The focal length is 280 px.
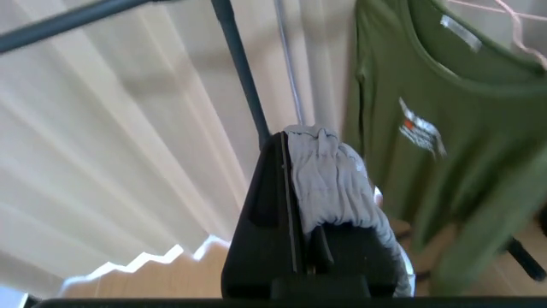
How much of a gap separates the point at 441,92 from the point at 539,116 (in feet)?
0.364

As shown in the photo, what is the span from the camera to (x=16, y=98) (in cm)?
55.8

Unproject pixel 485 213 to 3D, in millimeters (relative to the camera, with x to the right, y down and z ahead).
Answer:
(340, 98, 430)

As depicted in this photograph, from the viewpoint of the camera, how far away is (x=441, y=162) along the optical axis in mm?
468

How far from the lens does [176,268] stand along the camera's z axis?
4.050 feet

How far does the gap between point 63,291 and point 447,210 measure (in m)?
1.621

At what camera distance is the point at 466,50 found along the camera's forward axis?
0.333m

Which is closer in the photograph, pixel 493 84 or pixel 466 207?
pixel 493 84

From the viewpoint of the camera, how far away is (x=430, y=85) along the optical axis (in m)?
0.400

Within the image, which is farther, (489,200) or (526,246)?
(526,246)

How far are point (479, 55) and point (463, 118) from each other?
9.2cm

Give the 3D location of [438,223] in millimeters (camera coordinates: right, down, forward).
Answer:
(363, 156, 592)

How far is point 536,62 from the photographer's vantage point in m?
0.289

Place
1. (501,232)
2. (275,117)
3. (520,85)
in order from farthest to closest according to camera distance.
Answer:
(275,117)
(501,232)
(520,85)

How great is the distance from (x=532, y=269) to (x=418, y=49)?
1.059m

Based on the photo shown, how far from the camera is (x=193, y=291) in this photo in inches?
45.61

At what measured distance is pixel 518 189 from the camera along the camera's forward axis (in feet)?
1.205

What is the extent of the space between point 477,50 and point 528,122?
103mm

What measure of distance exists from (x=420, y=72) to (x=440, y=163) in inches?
6.75

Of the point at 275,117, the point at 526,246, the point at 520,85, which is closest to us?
the point at 520,85

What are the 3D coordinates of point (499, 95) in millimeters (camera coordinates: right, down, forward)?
(273, -67, 325)

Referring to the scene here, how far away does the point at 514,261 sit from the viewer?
3.251 ft

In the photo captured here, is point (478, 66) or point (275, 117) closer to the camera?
point (478, 66)
